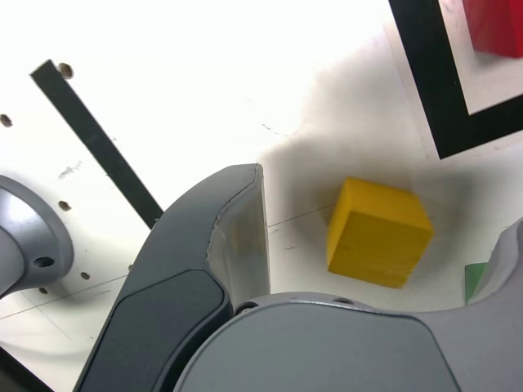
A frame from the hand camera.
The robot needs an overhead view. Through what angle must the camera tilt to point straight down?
31 degrees.
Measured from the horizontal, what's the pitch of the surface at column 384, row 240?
1 degree.
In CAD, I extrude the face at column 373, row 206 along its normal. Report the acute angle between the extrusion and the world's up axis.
87 degrees.
